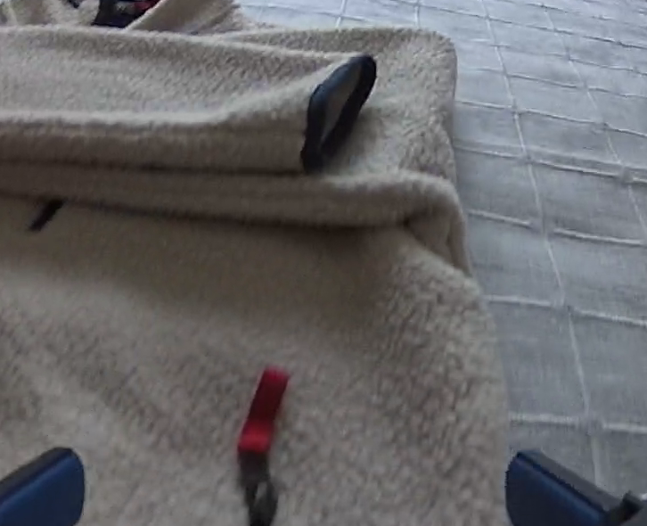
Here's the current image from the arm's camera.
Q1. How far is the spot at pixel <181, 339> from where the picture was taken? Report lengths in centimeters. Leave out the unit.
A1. 25.1

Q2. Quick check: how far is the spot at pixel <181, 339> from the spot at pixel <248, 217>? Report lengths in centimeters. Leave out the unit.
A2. 7.3

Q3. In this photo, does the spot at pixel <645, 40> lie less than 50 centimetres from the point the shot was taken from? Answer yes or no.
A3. no

